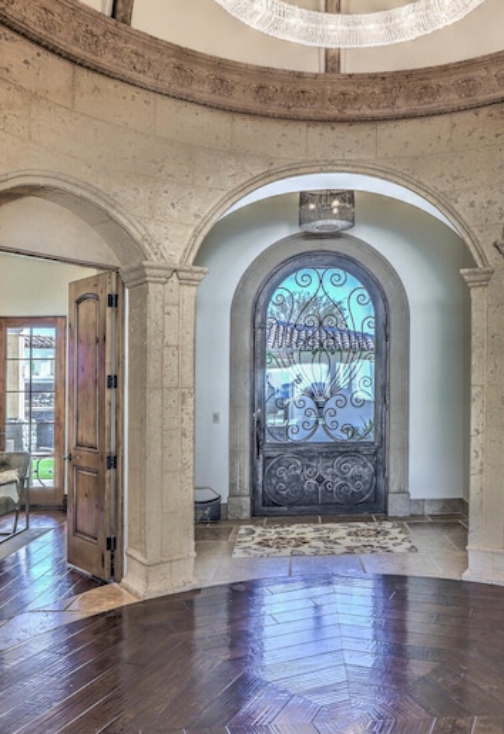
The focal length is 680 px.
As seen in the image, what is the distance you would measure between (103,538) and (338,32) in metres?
4.43

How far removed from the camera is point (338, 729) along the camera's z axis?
11.6 ft

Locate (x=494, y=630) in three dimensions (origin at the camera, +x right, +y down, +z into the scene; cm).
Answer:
(166, 178, 467)

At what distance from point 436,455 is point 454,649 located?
371 centimetres

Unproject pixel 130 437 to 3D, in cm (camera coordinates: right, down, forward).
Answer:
(-98, 55, 579)

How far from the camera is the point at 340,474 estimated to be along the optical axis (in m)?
8.12

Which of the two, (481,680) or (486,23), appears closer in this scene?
(481,680)

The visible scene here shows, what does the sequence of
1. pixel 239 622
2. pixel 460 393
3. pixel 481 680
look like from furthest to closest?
pixel 460 393, pixel 239 622, pixel 481 680

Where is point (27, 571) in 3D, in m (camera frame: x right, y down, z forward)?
(-1.92, 1.74, 6.39)

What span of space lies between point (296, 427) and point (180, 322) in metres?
2.90

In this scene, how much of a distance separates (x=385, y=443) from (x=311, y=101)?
410 centimetres

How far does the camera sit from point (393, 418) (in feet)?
25.9

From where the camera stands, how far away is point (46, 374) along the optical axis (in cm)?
882

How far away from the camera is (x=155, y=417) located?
559 cm

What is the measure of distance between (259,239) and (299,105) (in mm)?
2223

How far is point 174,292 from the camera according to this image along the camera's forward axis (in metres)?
5.59

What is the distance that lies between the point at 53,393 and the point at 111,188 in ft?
13.8

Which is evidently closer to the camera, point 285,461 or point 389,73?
point 389,73

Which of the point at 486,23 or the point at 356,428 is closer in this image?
the point at 486,23

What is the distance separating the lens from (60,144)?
487 centimetres

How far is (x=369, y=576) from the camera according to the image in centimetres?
587

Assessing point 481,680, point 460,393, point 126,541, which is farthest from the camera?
point 460,393

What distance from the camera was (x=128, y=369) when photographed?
5.80 meters
